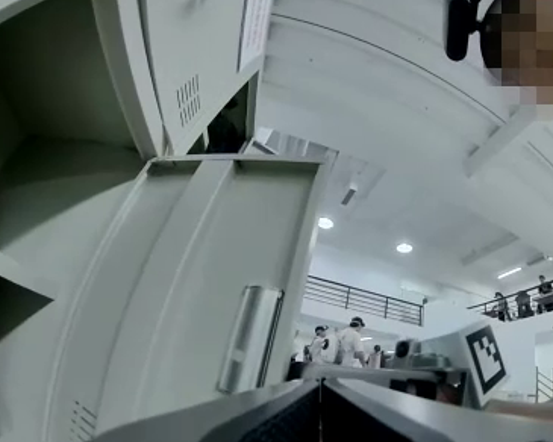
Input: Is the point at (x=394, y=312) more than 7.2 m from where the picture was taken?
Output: no
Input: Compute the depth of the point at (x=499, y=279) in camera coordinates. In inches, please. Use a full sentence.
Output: Looking through the camera, the point at (x=499, y=279) is about 188.6 in away.
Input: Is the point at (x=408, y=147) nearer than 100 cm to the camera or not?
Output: no
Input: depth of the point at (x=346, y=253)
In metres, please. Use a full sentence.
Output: Measured from the camera, the point at (x=346, y=253) is 6.412 m away.
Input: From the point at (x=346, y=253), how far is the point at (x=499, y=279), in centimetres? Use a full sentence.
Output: The distance from the point at (x=346, y=253) to the point at (x=499, y=279) is 493.9 cm.
